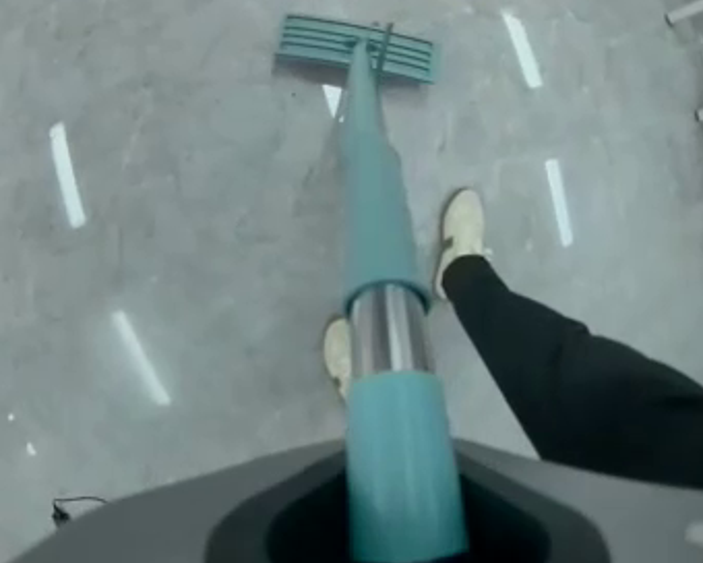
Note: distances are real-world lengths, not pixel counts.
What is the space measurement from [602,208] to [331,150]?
82.0 cm

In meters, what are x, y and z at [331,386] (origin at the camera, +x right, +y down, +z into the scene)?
(-0.047, 0.238, 0.686)

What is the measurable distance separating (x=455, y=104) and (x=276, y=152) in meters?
0.425

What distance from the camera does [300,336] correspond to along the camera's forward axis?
659 millimetres

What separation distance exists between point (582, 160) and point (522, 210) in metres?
0.288

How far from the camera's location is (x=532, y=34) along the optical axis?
25.75 inches

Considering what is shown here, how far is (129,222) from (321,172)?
0.405m

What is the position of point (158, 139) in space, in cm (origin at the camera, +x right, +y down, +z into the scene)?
(-39.2, -28.4, 55.4)

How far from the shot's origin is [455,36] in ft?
2.048

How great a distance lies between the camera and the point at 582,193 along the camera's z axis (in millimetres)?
743

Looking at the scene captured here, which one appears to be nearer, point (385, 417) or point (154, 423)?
point (385, 417)

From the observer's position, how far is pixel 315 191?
0.627 meters

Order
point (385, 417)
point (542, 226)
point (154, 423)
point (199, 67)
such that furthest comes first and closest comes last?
point (542, 226) > point (154, 423) > point (199, 67) > point (385, 417)

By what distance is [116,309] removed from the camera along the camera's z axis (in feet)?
1.905

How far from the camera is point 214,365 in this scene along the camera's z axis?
63.3 centimetres

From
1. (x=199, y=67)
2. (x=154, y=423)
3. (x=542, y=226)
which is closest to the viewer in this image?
(x=199, y=67)

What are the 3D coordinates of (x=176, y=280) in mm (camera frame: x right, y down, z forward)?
(-356, -4, 599)

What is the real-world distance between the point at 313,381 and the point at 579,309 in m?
0.801

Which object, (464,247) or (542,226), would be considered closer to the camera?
(464,247)

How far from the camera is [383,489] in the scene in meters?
0.063

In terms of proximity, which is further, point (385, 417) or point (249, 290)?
point (249, 290)

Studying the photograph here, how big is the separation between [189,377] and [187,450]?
192 millimetres

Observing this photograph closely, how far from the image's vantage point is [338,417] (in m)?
0.698
